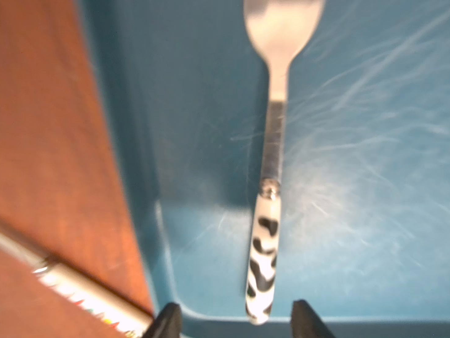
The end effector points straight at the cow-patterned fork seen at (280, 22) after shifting 1 cm right and 10 cm up.
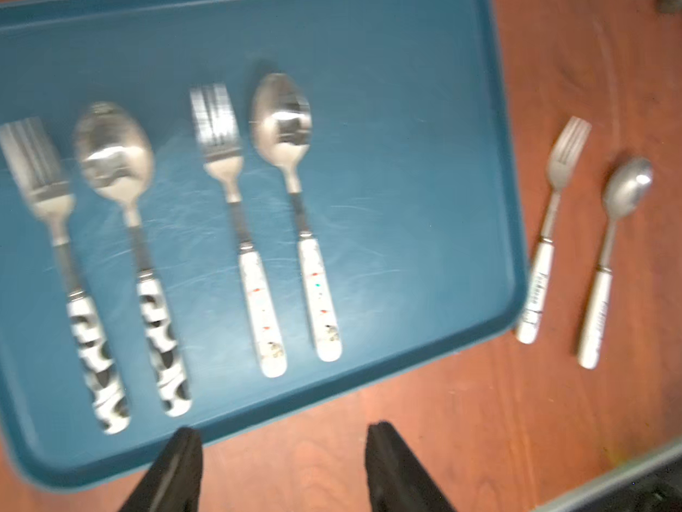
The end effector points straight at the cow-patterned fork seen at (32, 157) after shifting 15 cm left and 2 cm up.
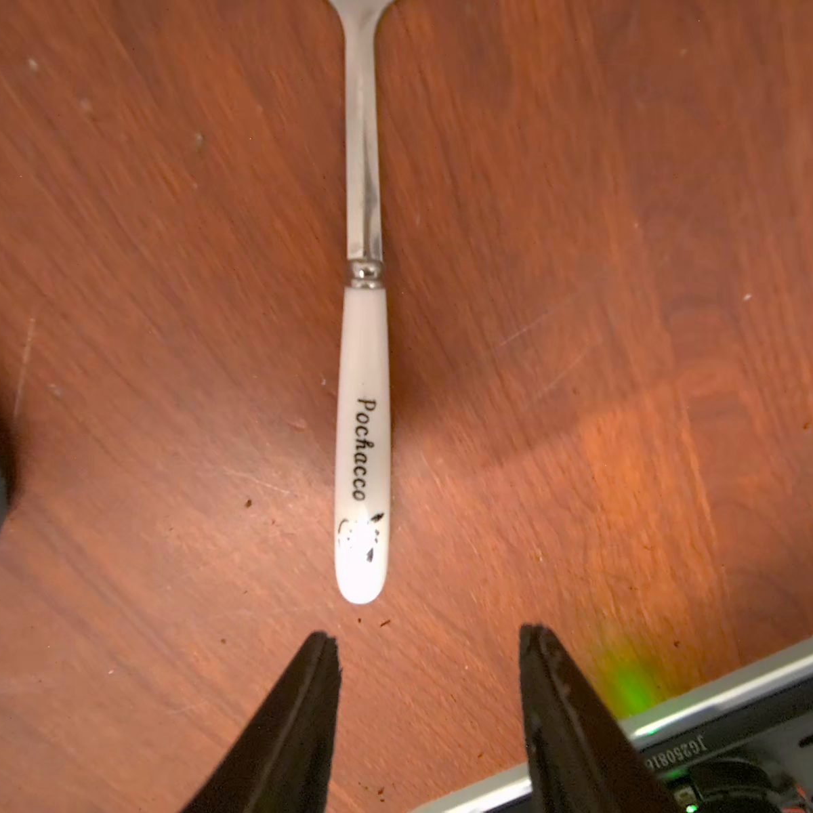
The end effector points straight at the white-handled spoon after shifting 2 cm left and 3 cm up.
